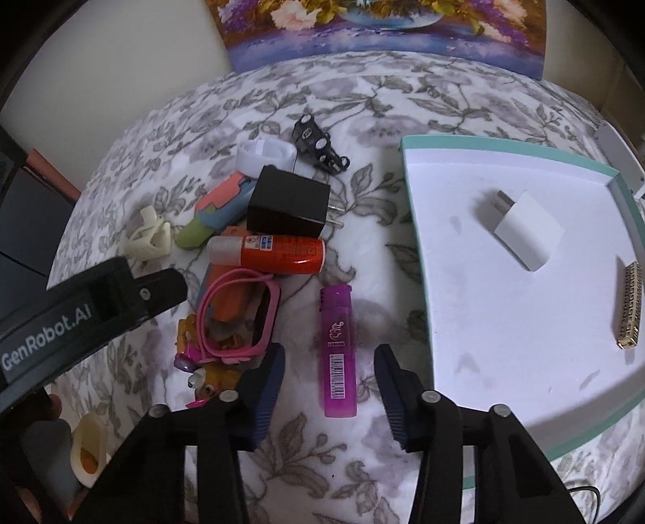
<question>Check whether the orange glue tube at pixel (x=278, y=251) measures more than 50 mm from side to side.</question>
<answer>No.</answer>
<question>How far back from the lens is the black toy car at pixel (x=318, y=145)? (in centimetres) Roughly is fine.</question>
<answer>Approximately 17 cm.</answer>
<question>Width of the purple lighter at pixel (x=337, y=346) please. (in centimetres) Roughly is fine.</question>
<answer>Approximately 2 cm.</answer>
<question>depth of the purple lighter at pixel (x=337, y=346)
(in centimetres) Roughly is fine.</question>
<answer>Approximately 14 cm.</answer>
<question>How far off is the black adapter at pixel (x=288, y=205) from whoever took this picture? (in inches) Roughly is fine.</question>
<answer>Approximately 6 in.</answer>
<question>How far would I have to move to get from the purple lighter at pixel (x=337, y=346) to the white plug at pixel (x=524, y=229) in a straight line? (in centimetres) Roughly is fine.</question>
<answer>Approximately 14 cm.</answer>
